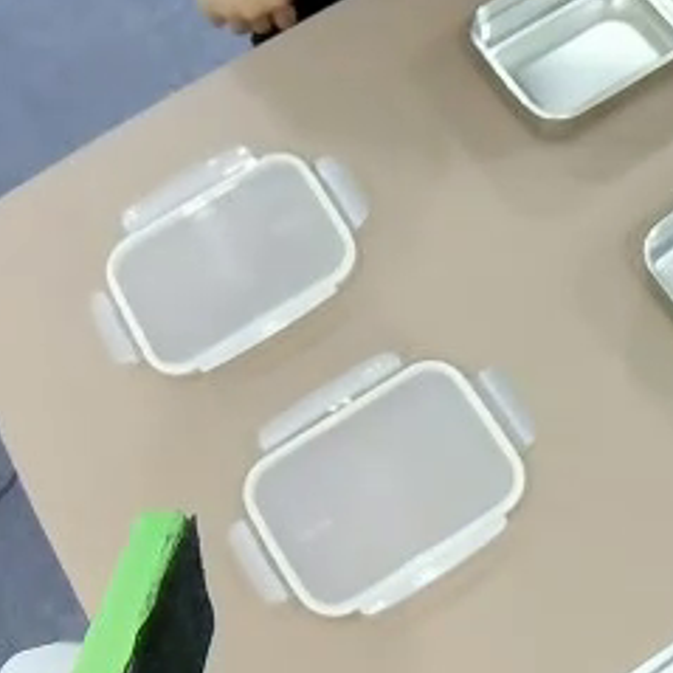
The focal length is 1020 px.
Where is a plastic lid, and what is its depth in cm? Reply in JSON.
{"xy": [254, 246], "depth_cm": 79.3}
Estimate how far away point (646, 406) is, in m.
0.748
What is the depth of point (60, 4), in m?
1.965
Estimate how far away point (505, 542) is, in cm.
71.3
